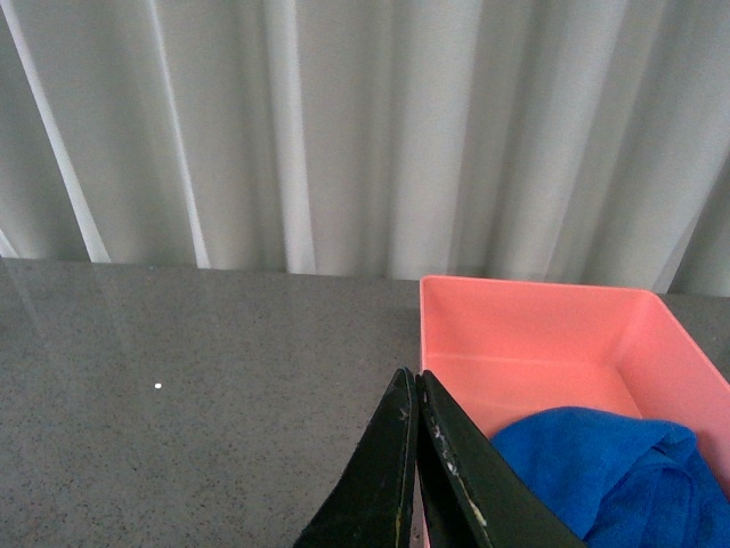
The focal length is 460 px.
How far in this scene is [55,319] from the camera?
586mm

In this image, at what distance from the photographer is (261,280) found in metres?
0.678

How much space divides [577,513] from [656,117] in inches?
18.23

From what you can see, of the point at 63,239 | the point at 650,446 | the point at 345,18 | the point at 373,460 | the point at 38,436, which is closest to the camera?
the point at 373,460

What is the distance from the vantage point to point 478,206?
63.1 cm

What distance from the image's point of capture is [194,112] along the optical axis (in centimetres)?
56.6

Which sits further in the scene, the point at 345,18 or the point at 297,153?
the point at 297,153

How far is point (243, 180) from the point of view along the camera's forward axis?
645 mm

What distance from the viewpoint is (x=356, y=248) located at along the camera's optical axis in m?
0.683

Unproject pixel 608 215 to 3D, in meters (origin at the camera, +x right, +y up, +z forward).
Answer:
(0.331, 0.088, 0.615)

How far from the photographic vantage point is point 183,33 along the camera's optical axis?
517mm

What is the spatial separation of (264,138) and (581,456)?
51.9 cm

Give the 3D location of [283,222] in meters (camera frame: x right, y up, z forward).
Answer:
(-0.120, 0.084, 0.664)

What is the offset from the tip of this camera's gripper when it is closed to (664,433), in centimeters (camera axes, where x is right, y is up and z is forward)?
(22.5, -9.7, 25.1)

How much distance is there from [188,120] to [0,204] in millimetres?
344

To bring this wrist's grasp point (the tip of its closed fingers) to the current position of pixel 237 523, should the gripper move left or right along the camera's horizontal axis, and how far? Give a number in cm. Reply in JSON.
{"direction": "left", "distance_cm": 11.0}

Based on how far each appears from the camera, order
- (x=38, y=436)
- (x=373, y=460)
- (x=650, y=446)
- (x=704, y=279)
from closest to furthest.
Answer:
(x=373, y=460)
(x=650, y=446)
(x=38, y=436)
(x=704, y=279)

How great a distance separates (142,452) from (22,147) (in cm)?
49.1

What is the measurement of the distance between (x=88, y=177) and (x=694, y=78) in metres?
0.762

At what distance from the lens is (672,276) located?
0.627 m

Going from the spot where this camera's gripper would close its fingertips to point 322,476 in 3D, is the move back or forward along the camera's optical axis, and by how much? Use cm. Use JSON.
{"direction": "forward", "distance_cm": 29.9}

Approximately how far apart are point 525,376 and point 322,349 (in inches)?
9.29

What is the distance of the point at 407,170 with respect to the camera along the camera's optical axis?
59.8 cm

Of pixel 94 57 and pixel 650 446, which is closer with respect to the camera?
pixel 650 446

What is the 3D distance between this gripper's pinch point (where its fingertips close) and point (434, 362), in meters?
0.440

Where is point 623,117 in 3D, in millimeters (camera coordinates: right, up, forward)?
(309, 195, 540)

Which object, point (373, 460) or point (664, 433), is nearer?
point (373, 460)
